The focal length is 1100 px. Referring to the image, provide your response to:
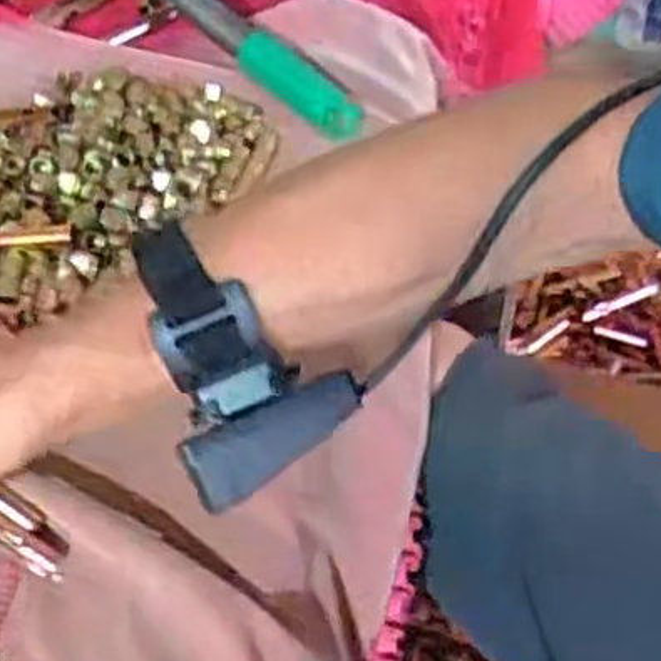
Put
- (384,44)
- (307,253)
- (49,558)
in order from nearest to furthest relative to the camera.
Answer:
(307,253), (49,558), (384,44)

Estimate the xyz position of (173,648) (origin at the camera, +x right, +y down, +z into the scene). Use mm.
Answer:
(-64, 127, 453)

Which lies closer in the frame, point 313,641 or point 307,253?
point 307,253

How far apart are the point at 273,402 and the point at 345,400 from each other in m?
0.029

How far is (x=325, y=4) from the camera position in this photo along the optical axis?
2.321 feet

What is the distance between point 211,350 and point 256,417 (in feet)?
0.129

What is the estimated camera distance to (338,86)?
67.0cm

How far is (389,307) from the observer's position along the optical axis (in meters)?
0.401

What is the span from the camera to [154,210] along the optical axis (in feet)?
1.884

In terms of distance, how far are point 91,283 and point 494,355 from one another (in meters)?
0.212

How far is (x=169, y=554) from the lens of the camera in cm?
46.6

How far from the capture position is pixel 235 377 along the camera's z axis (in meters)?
0.397

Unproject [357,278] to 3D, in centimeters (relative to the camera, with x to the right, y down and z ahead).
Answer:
(0.9, -1.9, 39.1)

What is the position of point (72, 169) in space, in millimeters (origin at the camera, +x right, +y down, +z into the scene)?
(-137, -86, 571)

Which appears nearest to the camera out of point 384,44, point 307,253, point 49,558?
point 307,253

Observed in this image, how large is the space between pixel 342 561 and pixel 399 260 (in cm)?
21.1

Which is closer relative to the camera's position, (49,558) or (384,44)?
(49,558)

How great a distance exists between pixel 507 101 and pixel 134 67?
33.1 centimetres

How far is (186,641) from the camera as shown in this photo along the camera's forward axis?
455 millimetres

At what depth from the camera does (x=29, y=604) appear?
1.515 ft

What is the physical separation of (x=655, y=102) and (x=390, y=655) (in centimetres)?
30.8

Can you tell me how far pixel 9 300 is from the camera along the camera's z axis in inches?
20.96

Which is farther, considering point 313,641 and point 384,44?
point 384,44
